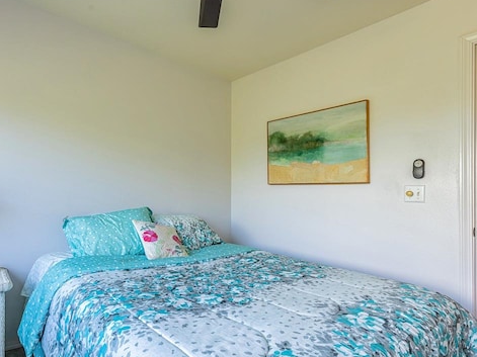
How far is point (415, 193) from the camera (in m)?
2.15
